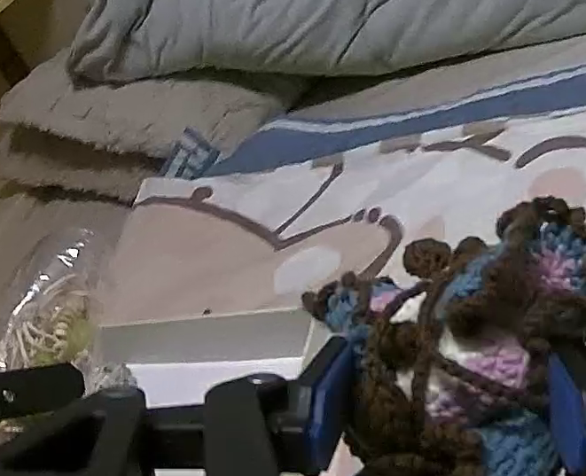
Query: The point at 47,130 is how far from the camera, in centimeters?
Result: about 84.7 centimeters
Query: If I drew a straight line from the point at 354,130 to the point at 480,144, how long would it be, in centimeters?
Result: about 17.0 centimeters
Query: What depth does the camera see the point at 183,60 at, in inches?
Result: about 30.9 inches
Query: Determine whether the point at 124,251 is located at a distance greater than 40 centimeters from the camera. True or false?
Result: true
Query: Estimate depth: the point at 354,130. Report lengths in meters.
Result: about 0.661 meters
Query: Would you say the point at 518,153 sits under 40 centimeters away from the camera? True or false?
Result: false
